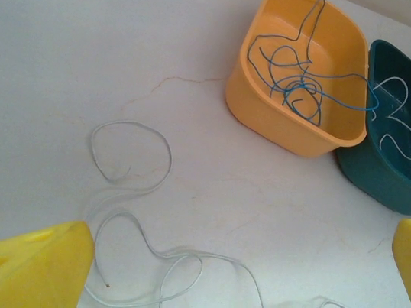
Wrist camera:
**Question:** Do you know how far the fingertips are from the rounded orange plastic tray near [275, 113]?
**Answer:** 8 inches.

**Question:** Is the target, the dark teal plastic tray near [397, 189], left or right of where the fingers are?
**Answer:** Right.

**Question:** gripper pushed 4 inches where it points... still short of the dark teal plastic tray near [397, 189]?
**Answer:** Yes.

